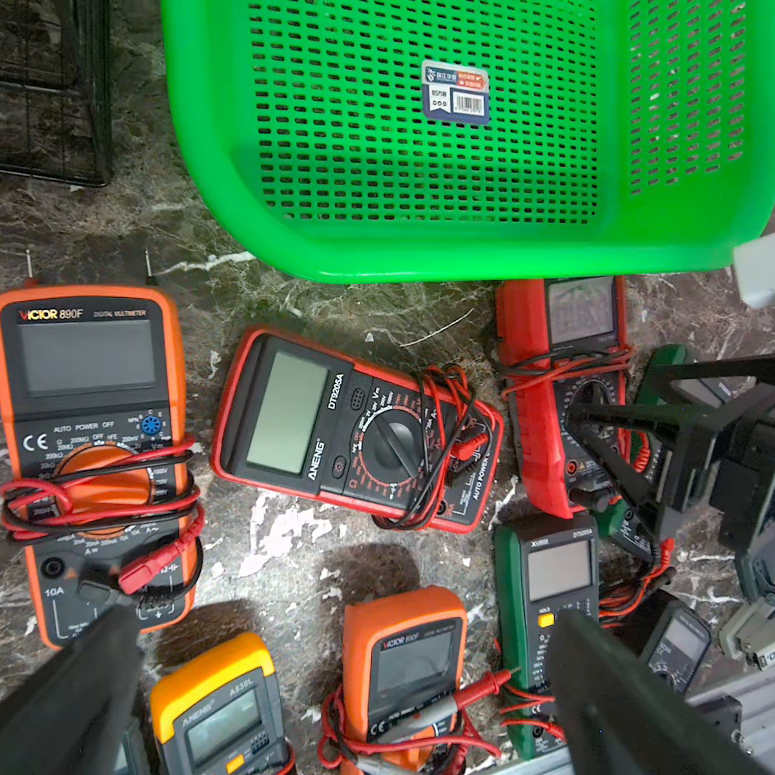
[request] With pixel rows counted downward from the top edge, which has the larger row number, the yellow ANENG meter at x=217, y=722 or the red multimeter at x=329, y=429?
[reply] the yellow ANENG meter
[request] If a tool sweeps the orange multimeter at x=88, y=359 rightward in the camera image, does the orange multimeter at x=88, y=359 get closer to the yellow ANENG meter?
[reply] yes
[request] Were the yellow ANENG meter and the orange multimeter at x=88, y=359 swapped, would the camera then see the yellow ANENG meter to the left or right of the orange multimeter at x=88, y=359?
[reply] left
